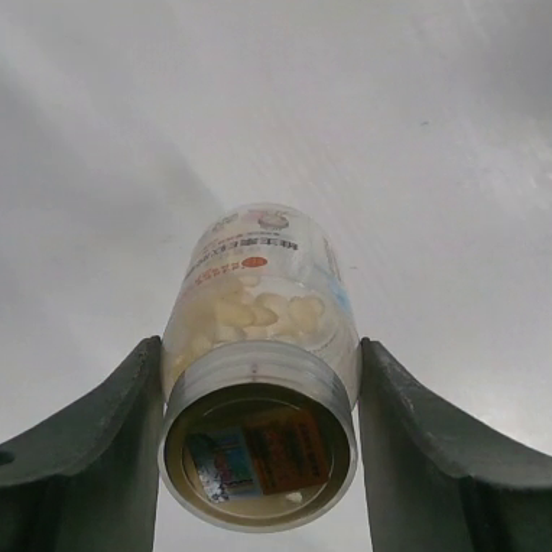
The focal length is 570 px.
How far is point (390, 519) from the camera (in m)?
0.097
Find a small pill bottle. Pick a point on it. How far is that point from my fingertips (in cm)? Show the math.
Where the fingertips would meet: pixel (269, 352), depth ≈ 14.9 cm
Small pill bottle: pixel (260, 341), depth ≈ 11.6 cm
Ahead = object depth - fingertip depth = 11.6 - 14.9 = -3.3 cm
Right of the fingertips ≈ -0.1 cm
Down from the fingertips ≈ -0.6 cm
Distance = √(ahead² + right² + down²) = √((-3.3)² + (-0.1)² + (-0.6)²) = 3.4 cm
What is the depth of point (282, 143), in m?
0.256
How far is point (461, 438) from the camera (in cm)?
8.2
